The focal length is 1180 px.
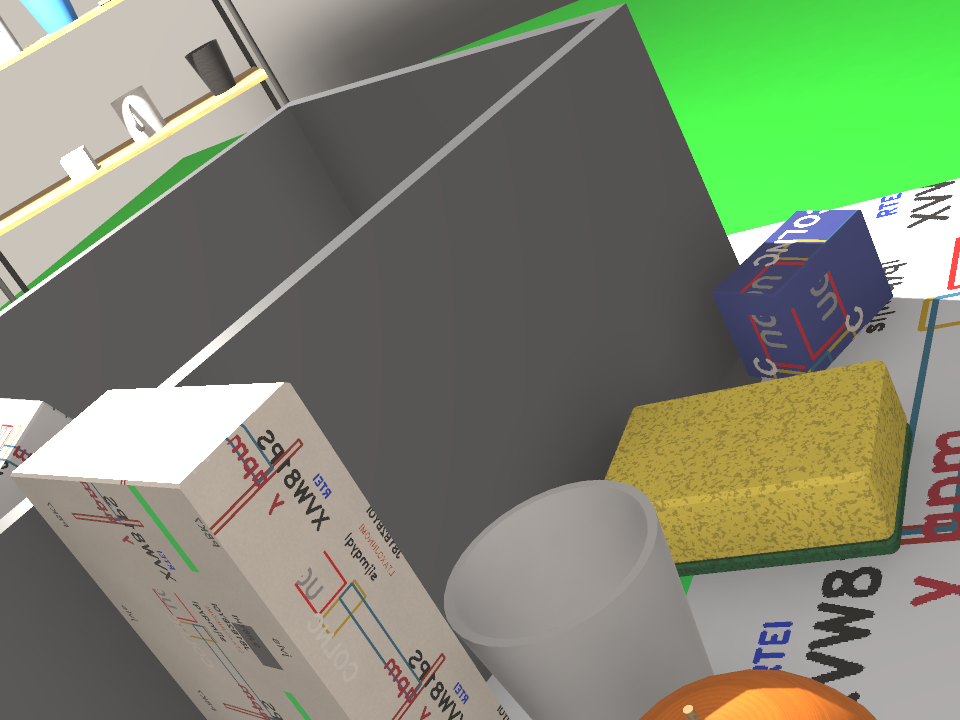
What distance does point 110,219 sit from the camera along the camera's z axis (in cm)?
602.9

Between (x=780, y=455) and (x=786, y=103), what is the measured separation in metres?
2.70

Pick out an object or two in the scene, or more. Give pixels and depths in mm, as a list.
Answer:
- sponge (774,470): 412 mm

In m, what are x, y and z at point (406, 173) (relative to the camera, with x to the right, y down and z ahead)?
(-0.041, -0.104, 0.654)

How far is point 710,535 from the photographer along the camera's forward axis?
0.43 metres

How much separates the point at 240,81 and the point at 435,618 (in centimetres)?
213.4

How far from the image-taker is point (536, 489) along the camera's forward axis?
0.47 meters

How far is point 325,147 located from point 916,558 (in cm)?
41.9

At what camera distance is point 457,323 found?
439mm

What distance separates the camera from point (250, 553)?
275 mm

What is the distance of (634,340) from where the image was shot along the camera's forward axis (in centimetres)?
50.7

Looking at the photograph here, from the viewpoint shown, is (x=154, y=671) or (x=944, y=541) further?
(x=944, y=541)

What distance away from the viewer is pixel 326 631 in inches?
11.39

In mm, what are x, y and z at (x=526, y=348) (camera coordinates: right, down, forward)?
(18, -5, 463)

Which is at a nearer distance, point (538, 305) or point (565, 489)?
point (565, 489)

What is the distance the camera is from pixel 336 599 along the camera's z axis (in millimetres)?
292

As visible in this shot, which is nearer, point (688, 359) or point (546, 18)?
point (688, 359)
